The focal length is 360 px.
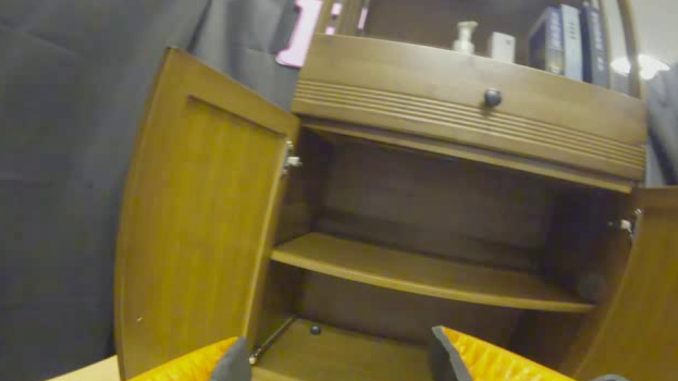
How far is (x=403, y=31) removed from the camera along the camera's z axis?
33.61 inches

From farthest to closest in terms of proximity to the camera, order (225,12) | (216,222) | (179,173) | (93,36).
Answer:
1. (225,12)
2. (93,36)
3. (216,222)
4. (179,173)

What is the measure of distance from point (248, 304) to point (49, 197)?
68.3 centimetres

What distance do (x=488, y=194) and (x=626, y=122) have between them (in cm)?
42.6

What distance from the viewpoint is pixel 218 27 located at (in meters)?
1.13

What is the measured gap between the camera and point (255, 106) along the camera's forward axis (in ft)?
1.34

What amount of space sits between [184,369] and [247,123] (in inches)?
14.03

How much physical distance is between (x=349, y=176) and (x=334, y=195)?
0.210 feet

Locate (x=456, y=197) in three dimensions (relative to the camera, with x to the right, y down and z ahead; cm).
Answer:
(28.7, 2.3, 81.6)

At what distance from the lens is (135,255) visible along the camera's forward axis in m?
0.28

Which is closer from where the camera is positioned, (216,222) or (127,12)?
(216,222)

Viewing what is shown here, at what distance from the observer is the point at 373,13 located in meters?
0.86

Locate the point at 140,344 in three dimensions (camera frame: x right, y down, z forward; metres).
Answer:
(-0.208, 0.192, 0.294)

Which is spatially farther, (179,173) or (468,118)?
(468,118)

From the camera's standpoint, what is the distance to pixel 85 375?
459 mm

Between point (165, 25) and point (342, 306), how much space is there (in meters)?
1.17

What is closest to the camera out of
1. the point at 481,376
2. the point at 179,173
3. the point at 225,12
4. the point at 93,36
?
the point at 481,376

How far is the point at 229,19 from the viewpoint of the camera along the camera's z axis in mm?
1152

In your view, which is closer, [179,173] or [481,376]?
[481,376]

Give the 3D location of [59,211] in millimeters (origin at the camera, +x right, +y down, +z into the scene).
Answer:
(-776, 86, 737)

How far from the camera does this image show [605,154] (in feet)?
1.39

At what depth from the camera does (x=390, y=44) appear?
0.50 meters

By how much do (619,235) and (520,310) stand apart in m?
0.47
